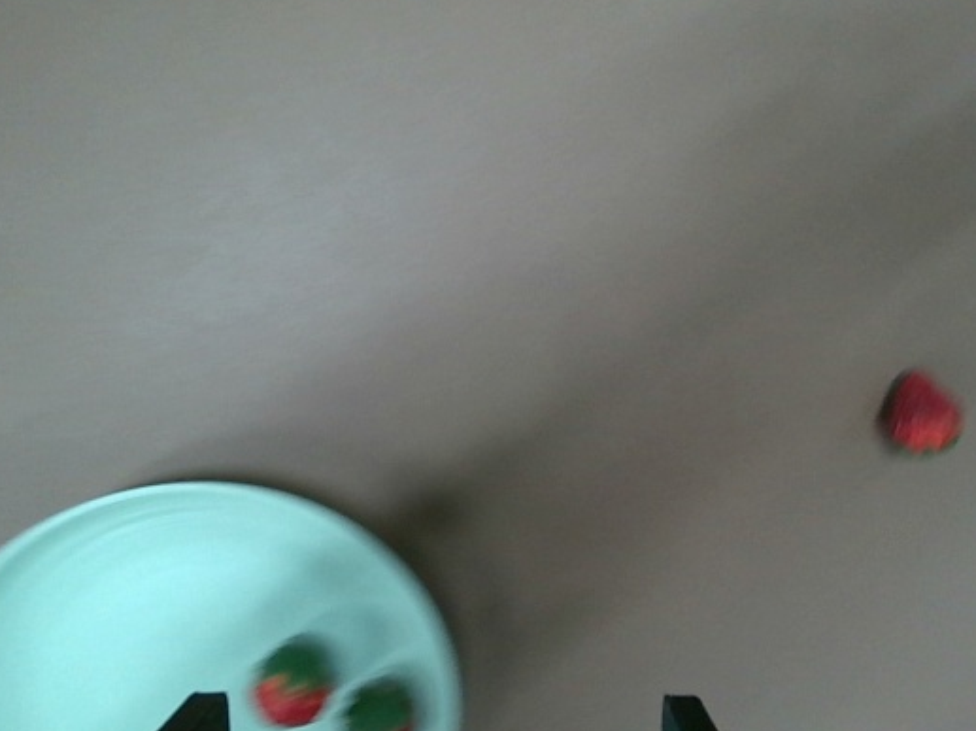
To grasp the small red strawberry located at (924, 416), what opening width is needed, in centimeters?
4 cm
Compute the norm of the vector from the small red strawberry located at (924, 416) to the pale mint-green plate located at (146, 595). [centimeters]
35 cm
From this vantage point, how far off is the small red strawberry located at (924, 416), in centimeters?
33 cm
